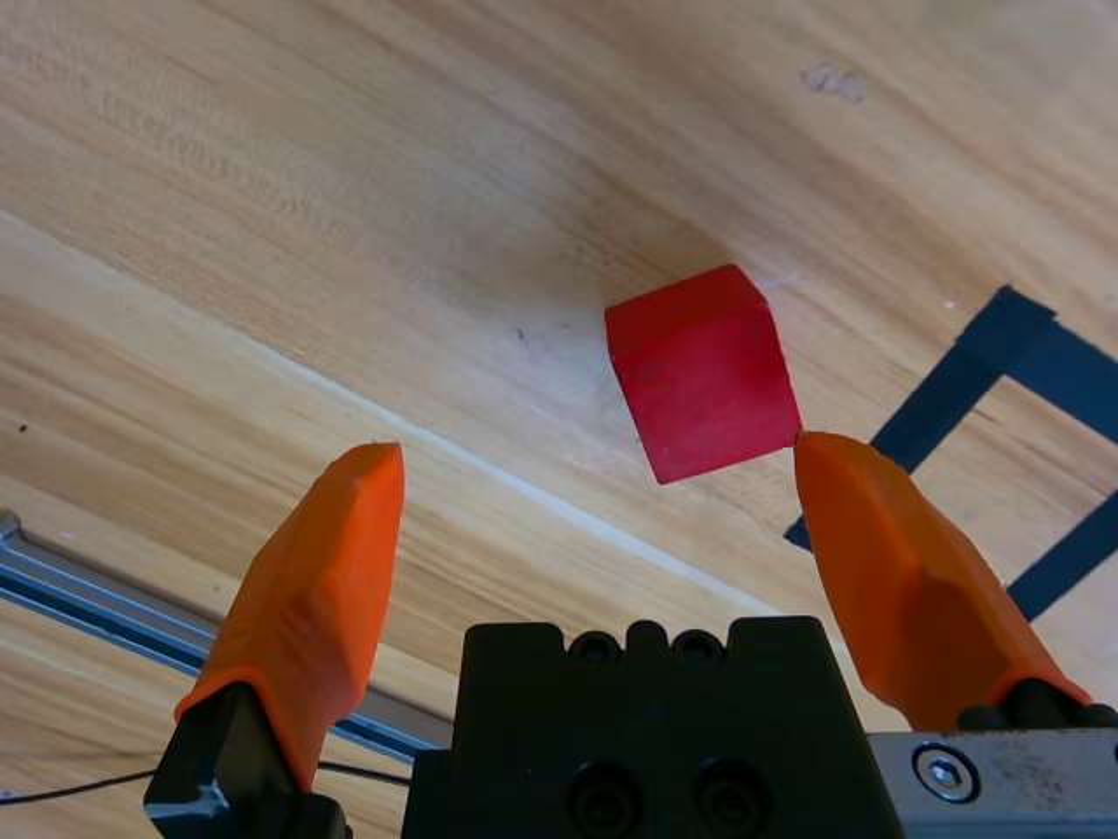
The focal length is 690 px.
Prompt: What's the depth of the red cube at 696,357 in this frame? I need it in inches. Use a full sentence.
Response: The depth of the red cube at 696,357 is 6.5 in.

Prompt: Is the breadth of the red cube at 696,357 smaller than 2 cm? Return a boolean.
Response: False

